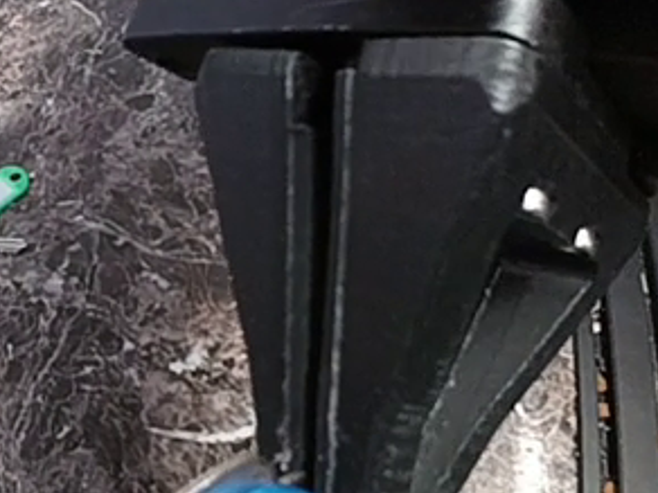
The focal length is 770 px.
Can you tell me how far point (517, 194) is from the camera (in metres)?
0.088

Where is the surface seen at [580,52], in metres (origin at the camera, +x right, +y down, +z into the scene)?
(0.031, -0.024, 0.090)

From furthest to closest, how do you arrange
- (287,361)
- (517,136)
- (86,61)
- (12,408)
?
1. (86,61)
2. (12,408)
3. (287,361)
4. (517,136)

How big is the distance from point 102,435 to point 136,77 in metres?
0.231

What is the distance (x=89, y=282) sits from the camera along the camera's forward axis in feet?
1.153

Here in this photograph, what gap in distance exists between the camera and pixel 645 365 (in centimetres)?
33.9

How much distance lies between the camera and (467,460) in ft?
0.383

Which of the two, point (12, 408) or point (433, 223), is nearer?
point (433, 223)

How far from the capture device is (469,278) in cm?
8.9

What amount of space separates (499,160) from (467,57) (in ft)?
0.038

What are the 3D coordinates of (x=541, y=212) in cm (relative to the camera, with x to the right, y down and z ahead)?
(2.7, -0.4, 9.6)

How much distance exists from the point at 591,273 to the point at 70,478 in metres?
0.242

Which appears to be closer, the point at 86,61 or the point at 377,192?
the point at 377,192

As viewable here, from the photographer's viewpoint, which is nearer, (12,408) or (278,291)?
(278,291)

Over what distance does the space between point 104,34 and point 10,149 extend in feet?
0.371

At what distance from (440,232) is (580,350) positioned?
0.282m

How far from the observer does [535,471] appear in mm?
303

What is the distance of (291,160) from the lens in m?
0.096

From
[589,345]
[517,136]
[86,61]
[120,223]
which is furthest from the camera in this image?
[86,61]

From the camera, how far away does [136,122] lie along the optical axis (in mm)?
423

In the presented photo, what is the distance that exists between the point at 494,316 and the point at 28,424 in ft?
0.807

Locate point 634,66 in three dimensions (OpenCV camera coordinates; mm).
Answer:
(39, -23, 91)

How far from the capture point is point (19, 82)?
44.3 cm
